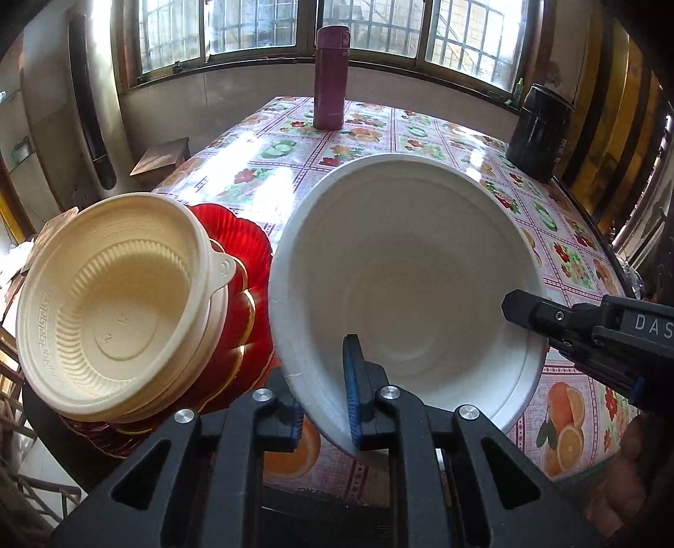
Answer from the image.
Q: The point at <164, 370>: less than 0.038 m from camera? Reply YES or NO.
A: NO
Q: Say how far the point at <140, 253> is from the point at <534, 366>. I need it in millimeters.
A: 250 mm
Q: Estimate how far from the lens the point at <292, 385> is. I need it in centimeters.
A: 7.7 cm
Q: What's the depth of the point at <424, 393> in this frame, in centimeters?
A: 12.4 cm
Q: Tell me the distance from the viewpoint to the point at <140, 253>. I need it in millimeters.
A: 148 mm
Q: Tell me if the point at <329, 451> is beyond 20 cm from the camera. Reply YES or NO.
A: NO
